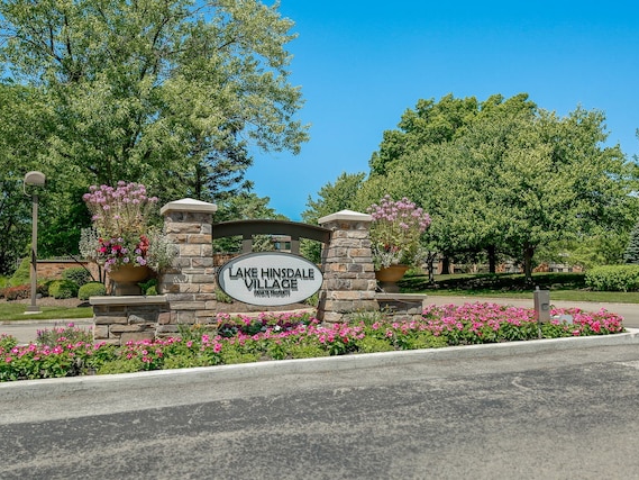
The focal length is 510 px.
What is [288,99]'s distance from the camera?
2721 centimetres

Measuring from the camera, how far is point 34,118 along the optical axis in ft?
64.4

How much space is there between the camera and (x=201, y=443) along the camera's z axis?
4.36 metres

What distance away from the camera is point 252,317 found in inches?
422

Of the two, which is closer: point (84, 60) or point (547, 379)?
point (547, 379)

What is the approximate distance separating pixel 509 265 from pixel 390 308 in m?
63.1

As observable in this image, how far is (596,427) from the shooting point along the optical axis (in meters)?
4.76

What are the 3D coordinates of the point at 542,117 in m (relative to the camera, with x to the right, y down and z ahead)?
(13.44, -7.36, 30.53)

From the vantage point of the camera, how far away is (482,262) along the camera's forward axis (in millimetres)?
57750

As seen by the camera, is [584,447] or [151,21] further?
[151,21]

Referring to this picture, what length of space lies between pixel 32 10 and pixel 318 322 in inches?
762

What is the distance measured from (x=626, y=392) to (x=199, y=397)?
16.4 feet

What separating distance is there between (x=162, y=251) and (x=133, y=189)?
4.69 ft

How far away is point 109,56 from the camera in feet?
70.7

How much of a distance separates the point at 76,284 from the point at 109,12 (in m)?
11.8

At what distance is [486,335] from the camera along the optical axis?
890 centimetres

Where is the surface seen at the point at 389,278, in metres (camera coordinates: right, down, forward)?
(1.44, 0.79, 10.50)

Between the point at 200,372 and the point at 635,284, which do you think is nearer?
the point at 200,372

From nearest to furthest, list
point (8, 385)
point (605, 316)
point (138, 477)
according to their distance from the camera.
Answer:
point (138, 477), point (8, 385), point (605, 316)

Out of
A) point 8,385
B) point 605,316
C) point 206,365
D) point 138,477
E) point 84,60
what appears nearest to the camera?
point 138,477

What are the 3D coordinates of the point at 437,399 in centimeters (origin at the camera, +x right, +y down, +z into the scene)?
(132, 179, 569)

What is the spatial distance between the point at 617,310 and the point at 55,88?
22.5 metres

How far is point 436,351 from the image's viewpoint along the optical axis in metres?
8.02
